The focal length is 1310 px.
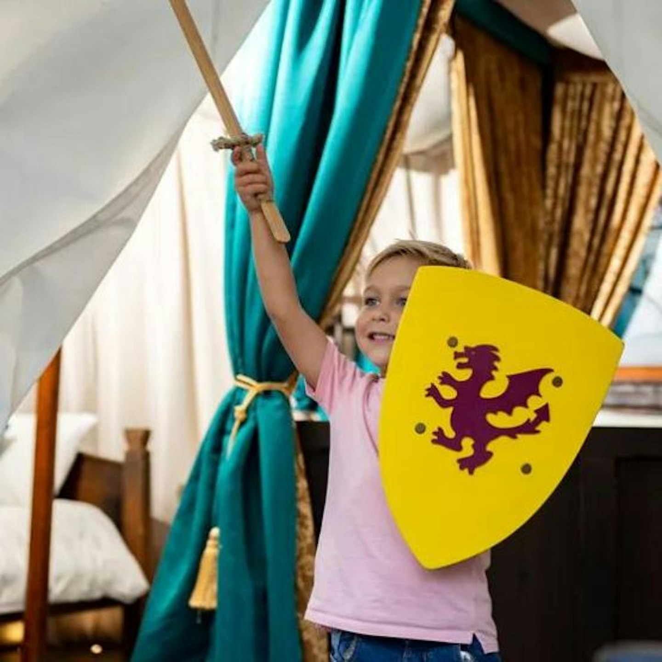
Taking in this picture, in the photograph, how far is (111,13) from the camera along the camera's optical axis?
2.13 meters

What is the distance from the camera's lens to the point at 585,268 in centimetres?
377

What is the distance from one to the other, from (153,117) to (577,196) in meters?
1.94

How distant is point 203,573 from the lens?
9.75 feet

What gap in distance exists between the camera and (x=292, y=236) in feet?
9.67

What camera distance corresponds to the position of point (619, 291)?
146 inches

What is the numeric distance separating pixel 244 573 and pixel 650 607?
0.93m

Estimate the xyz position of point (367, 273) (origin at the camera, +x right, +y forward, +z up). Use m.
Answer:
(0.06, 2.10, 0.09)

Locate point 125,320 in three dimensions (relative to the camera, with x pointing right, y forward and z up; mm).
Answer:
(-682, 4363, 36)

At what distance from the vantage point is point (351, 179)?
2.95m

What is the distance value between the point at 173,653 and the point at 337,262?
972mm

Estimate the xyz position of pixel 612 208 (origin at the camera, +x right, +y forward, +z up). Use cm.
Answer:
(81, 380, 35)

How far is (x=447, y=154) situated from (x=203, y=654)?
165 centimetres

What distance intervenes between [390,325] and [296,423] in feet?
3.90

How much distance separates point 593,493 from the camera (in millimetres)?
3004

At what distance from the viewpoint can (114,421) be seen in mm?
4387

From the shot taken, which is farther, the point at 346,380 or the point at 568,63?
the point at 568,63

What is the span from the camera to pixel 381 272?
2.05 metres

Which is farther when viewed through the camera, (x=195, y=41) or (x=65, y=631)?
(x=65, y=631)

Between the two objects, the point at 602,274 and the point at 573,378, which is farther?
the point at 602,274

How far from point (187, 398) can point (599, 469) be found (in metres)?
1.70

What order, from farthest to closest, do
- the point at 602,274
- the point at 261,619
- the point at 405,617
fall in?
the point at 602,274, the point at 261,619, the point at 405,617

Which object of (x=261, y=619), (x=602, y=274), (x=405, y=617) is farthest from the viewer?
(x=602, y=274)
